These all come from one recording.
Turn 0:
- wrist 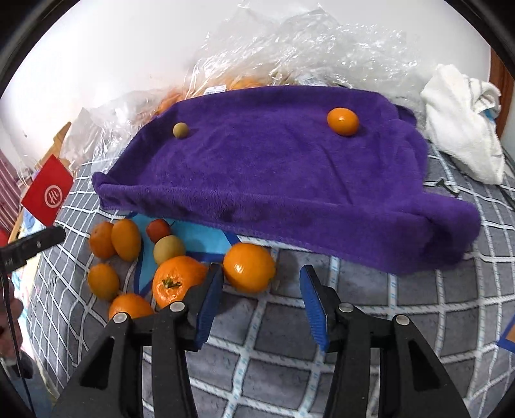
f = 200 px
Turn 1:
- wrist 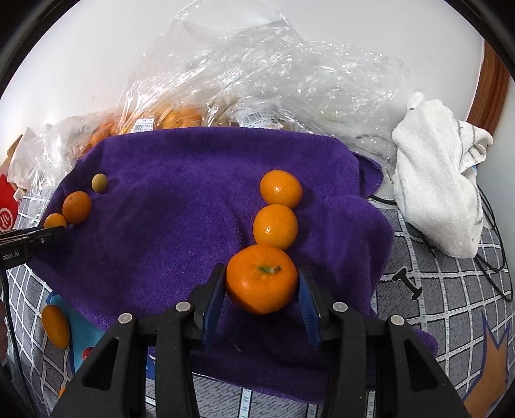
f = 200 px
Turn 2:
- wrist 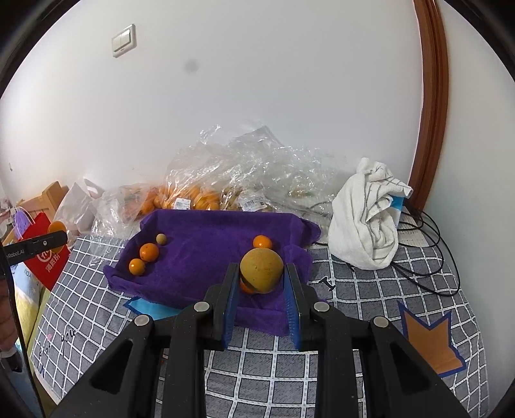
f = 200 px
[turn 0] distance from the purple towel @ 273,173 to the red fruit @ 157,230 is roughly 4 inches
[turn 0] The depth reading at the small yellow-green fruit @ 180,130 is 10 inches.
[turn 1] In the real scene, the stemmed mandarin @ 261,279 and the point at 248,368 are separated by 2 inches, point to point.
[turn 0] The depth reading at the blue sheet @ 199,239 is 6 inches.
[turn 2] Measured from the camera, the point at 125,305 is 11 inches away.
